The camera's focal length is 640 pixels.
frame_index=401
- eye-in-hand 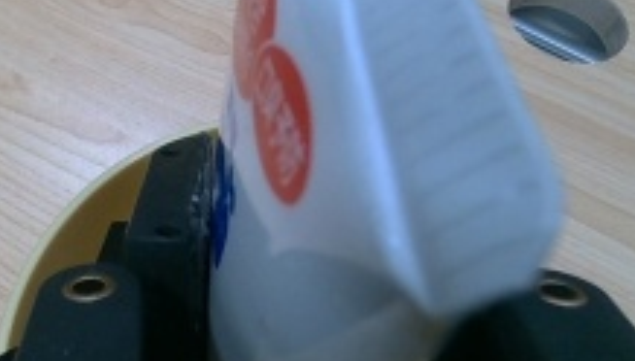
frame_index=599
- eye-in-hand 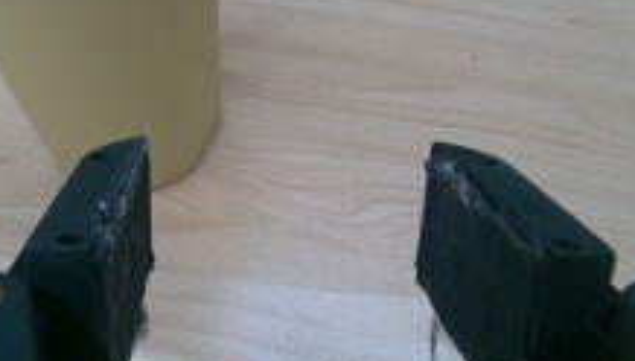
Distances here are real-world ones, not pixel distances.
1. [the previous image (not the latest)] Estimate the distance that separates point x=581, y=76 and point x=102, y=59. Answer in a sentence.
The estimated distance from point x=102, y=59 to point x=581, y=76 is 19.2 cm.
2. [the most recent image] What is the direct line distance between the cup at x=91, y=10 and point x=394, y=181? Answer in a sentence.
The vector from the cup at x=91, y=10 to point x=394, y=181 has a length of 12.5 cm.
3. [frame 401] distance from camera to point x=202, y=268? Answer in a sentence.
Point x=202, y=268 appears at a camera distance of 8.2 cm.
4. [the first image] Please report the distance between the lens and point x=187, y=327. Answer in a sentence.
The camera sees point x=187, y=327 at a depth of 8.1 cm.
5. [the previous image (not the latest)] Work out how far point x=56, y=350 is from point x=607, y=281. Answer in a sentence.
Point x=56, y=350 and point x=607, y=281 are 20.2 cm apart.
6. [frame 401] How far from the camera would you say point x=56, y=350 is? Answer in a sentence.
Relative to the camera, point x=56, y=350 sits at a depth of 6.1 cm.
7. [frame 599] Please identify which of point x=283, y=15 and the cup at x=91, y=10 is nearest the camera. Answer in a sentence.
Between point x=283, y=15 and the cup at x=91, y=10, the one closer to the camera is the cup at x=91, y=10.
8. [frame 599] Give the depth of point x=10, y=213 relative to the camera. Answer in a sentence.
Looking through the camera, point x=10, y=213 is about 23.3 cm away.
